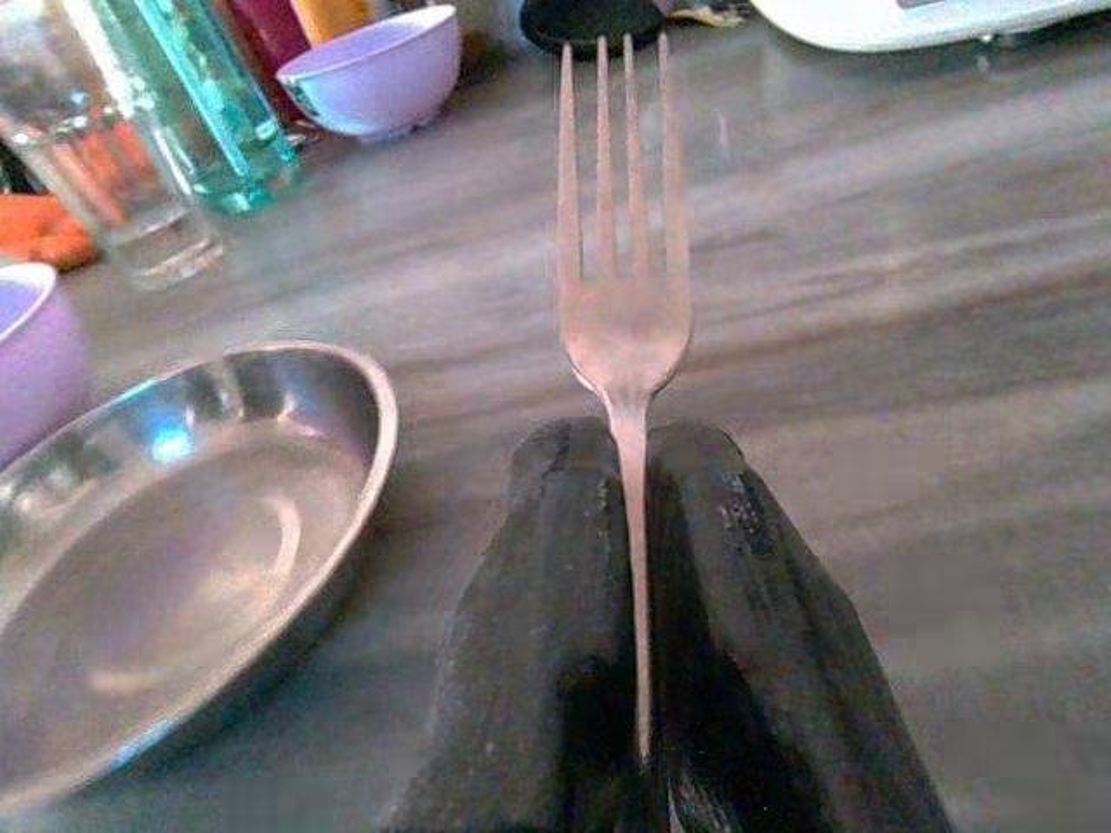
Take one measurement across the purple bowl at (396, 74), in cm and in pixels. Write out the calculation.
Physical size ≈ 11.3 cm
Edge pixels: (303, 108), (458, 52)
Size in the image = √((458 - 303)² + (108 - 52)²) = 165 px
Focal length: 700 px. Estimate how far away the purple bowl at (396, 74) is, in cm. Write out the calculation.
Distance from the camera = focal length × physical size / size in the image = 700 × 11.3 / 165 = 47.9 cm
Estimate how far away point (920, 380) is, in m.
0.174
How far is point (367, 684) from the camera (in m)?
0.151
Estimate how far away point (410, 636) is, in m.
0.158
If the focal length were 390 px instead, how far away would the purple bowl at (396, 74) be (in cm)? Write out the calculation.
Distance from the camera = focal length × physical size / size in the image = 390 × 11.3 / 165 = 26.7 cm
